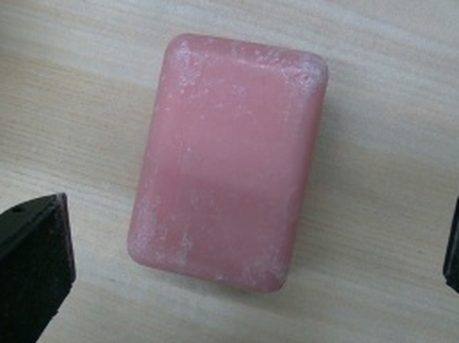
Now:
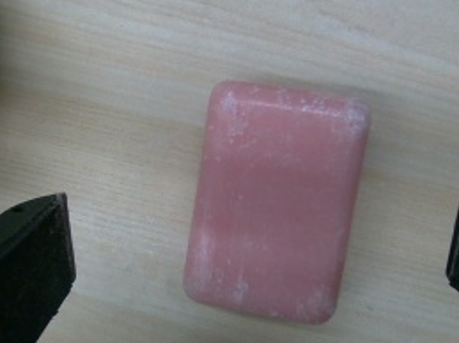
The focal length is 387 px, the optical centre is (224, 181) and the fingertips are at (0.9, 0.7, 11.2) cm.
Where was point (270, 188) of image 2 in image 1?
[220, 141]
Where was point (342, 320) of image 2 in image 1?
[295, 298]
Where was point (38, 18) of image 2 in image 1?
out of view
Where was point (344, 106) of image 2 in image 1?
[299, 59]
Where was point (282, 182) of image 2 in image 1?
[233, 135]
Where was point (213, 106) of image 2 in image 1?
[167, 56]
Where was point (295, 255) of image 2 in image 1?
[243, 213]
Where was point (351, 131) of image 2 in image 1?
[306, 84]
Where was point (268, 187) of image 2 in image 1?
[218, 139]
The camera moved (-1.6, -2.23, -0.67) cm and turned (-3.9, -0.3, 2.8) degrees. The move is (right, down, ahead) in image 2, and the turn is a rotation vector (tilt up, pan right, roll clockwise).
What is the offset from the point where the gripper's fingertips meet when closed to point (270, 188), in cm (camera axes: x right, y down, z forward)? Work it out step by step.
Same point in image 1: (220, 141)
Lens distortion: small
Without the rotation = (220, 141) rotated by (3.9, 0.3, -2.8) degrees = (219, 114)
Shift in y = 114 − 188 = -74 px
Pixels from centre = 114 − 181 = -67 px
Depth = (focal length × move down − pixels from centre × move ahead) ÷ shift = (387 × (-2.23) − (-67) × (-0.67)) ÷ (-74) = (-863.01 − 44.89) ÷ (-74) = -907.9 ÷ (-74) = 12.3 cm
Right of the camera = (x − centre x) × depth ÷ focal length = (270 − 224) × 12.3 ÷ 387 = 1.5 cm
Down from the camera = (y − centre y) × depth ÷ focal length = (188 − 181) × 12.3 ÷ 387 = 0.2 cm
Offset = (right, down, depth) − fingertips = (1.5, 0.2, 12.3) − (0.9, 0.7, 11.2) = (0.6, -0.5, 1.1) cm
Between the fingers? maybe
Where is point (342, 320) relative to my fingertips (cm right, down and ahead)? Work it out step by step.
Same point in image 1: (295, 298)
Lens distortion: small
Without the rotation = (295, 298) rotated by (3.9, 0.3, -2.8) degrees = (301, 266)
Shift in y = 266 − 320 = -54 px
Pixels from centre = 266 − 181 = 85 px
Depth = (focal length × move down − pixels from centre × move ahead) ÷ shift = (387 × (-2.23) − 85 × (-0.67)) ÷ (-54) = (-863.01 − (-56.95)) ÷ (-54) = -806.06 ÷ (-54) = 14.9 cm
Right of the camera = (x − centre x) × depth ÷ focal length = (342 − 224) × 14.9 ÷ 387 = 4.5 cm
Down from the camera = (y − centre y) × depth ÷ focal length = (320 − 181) × 14.9 ÷ 387 = 5.4 cm
Offset = (right, down, depth) − fingertips = (4.5, 5.4, 14.9) − (0.9, 0.7, 11.2) = (3.6, 4.7, 3.7) cm
Between the fingers? no
